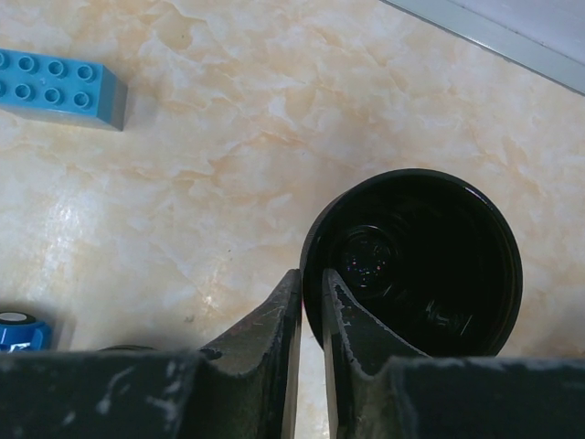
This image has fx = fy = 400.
Between the spot at (x=567, y=141) and the cup at (x=420, y=256), which is at greater depth? Answer in a sentence.
The spot at (x=567, y=141) lies farther out.
Given the spot at (x=241, y=87) and the spot at (x=101, y=409), return the one farther from the camera. Answer in a sentence.
The spot at (x=241, y=87) is the more distant one.
Compute the depth of the spot at (x=198, y=169) in camera coordinates. Tell me briefly.
28.0 centimeters from the camera.
Distance from the spot at (x=538, y=192) to the cup at (x=420, y=256)? Tell me briefly.
Roughly 15.2 centimeters.
How far away does the spot at (x=398, y=46) sit from the point where this was shot? Answer in a sentence.
I'd estimate 28.5 centimeters.
